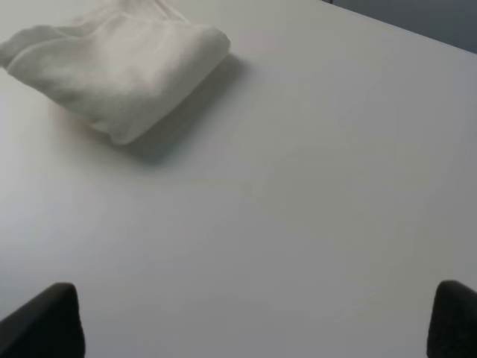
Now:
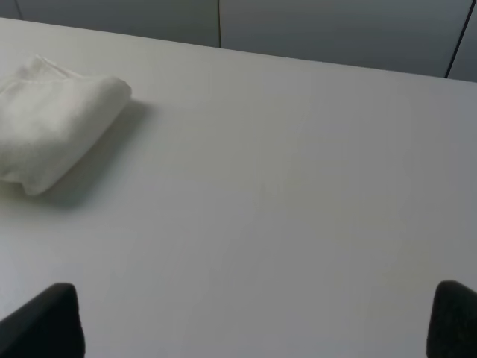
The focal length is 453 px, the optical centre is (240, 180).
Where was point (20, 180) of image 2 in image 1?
[108, 131]
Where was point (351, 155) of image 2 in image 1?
[455, 166]
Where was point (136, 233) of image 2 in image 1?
[209, 207]
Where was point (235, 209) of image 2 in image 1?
[314, 202]
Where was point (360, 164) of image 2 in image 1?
[463, 179]
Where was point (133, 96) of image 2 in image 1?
[230, 50]
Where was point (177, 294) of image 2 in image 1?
[239, 282]
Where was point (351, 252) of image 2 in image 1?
[428, 280]
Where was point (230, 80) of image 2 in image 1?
[338, 46]
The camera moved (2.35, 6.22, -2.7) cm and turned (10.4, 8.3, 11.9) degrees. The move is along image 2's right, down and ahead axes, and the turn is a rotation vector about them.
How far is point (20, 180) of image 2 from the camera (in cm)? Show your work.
Same point in image 1: (108, 131)
Lens distortion: small
Corrected for the turn = (108, 131) rotated by (-10.4, -8.3, -11.9) degrees = (34, 250)
Parallax in y = 250 - 180 = 70 px
Pixels from centre = 250 - 180 = 70 px
Depth = (focal length * move down - pixels from centre * move ahead) / parallax = (453 * 6.22 - 70 * (-2.7)) / 70 = (2817.66 - (-189)) / 70 = 3006.66 / 70 = 43.0 cm
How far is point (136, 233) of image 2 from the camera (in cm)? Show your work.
Same point in image 1: (209, 207)
Lens distortion: small
Corrected for the turn = (209, 207) rotated by (-10.4, -8.3, -11.9) degrees = (156, 306)
Parallax in y = 306 - 233 = 73 px
Pixels from centre = 306 - 180 = 126 px
Depth = (focal length * move down - pixels from centre * move ahead) / parallax = (453 * 6.22 - 126 * (-2.7)) / 73 = (2817.66 - (-340.2)) / 73 = 3157.86 / 73 = 43.3 cm
